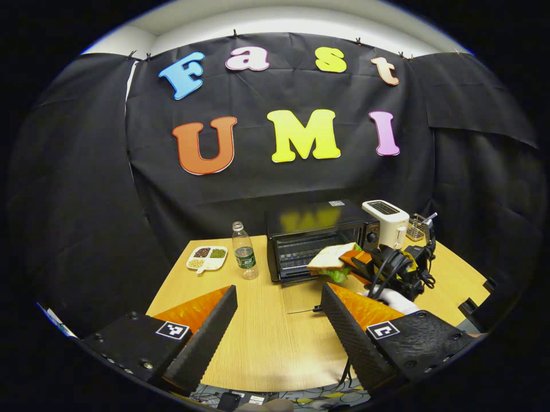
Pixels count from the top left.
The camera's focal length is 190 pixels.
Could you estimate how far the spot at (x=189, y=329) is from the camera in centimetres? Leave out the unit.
6.9
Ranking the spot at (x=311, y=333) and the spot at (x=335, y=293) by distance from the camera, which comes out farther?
spot at (x=311, y=333)
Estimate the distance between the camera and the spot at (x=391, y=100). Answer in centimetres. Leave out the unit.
72.1
